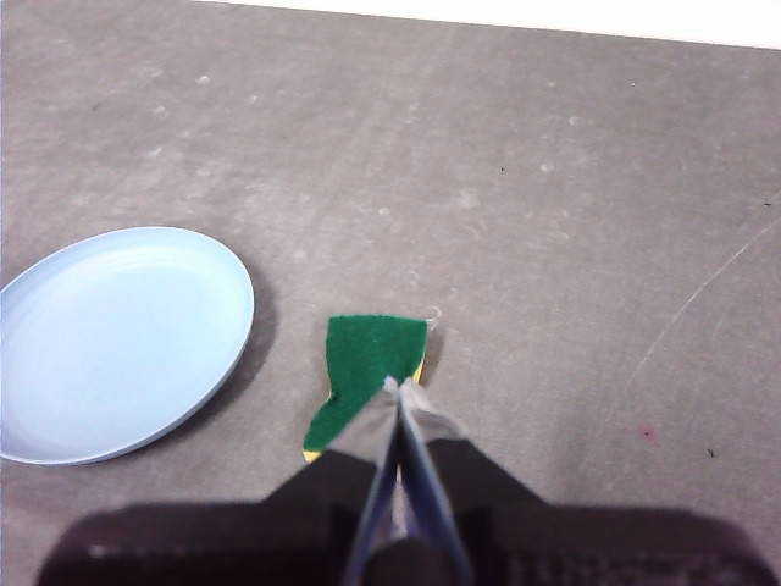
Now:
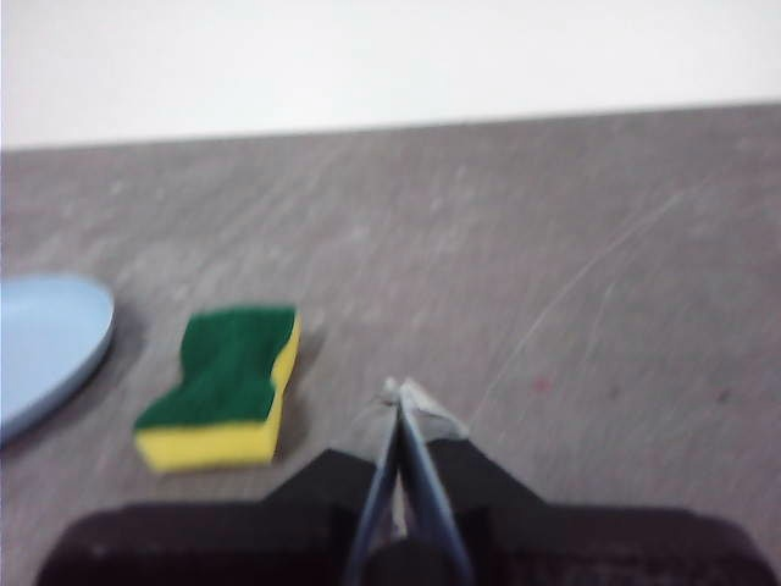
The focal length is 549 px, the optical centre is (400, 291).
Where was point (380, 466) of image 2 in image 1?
on the gripper
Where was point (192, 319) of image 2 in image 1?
[332, 316]
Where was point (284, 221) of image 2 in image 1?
[389, 166]
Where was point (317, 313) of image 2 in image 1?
[435, 307]
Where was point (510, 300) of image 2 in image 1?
[622, 321]
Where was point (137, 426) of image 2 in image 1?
[307, 441]
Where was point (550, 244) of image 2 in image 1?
[666, 251]
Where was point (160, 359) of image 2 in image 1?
[295, 337]
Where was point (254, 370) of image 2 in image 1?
hidden
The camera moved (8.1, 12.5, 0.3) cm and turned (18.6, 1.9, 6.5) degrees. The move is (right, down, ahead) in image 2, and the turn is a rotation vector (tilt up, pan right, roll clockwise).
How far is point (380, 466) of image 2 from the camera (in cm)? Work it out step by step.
Same point in image 1: it moves with the camera, so can't triangulate
Depth by eye ≈ 9.5 cm
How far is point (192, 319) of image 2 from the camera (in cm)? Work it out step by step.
Same point in image 1: (332, 316)
Lens distortion: small
Without the rotation = (332, 316) rotated by (-18.6, -1.9, -6.5) degrees = (322, 514)
Disparity in y = 514 - 319 = 195 px
Pixels from centre = 514 - 291 = 223 px
Depth = (focal length · move down - pixels from centre · move ahead) / disparity = (549 · 12.5 - 223 · 0.3) / 195 = (6862.5 - 66.9) / 195 = 6795.6 / 195 = 34.8 cm
